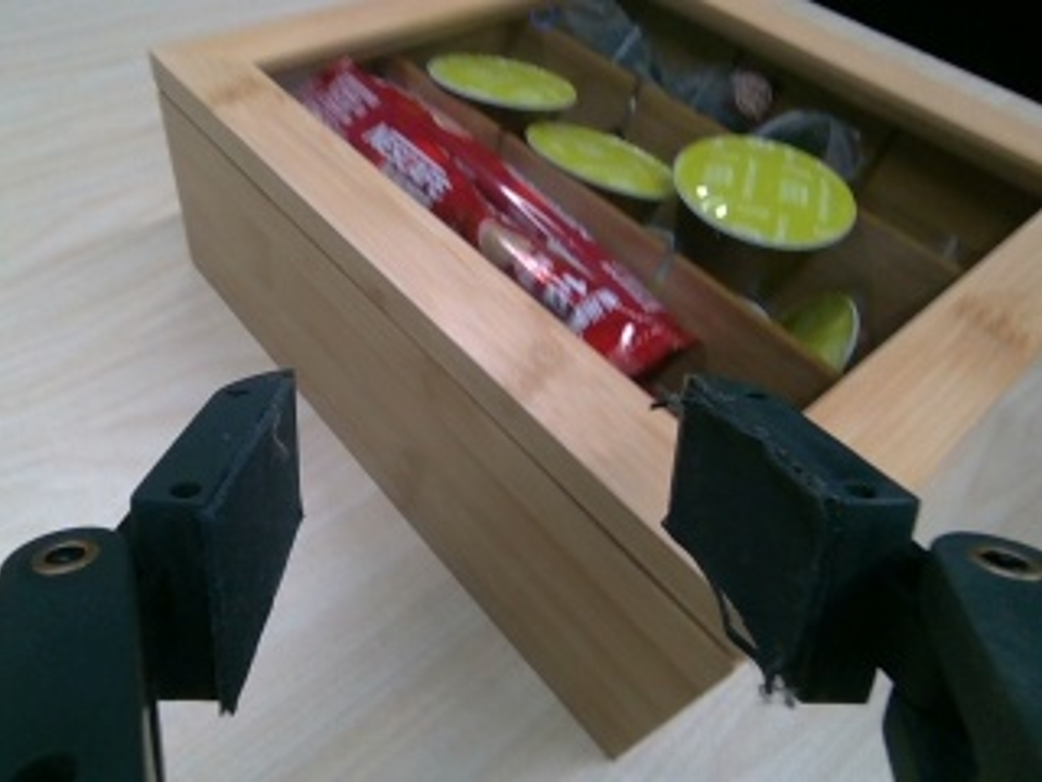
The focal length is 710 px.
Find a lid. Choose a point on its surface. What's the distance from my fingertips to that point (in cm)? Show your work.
Where the fingertips would meet: at (490, 438), depth: about 11.4 cm
Lid: at (757, 187), depth: about 20.9 cm
Ahead = object depth - fingertip depth = 20.9 - 11.4 = 9.5 cm
Right of the fingertips: about 8.7 cm
Down from the fingertips: about -6.8 cm
Distance = sqrt(ahead^2 + right^2 + down^2) = sqrt(9.5^2 + 8.7^2 + (-6.8)^2) = 14.6 cm
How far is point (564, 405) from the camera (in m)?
0.14
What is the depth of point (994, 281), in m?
0.18
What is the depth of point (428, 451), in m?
0.19
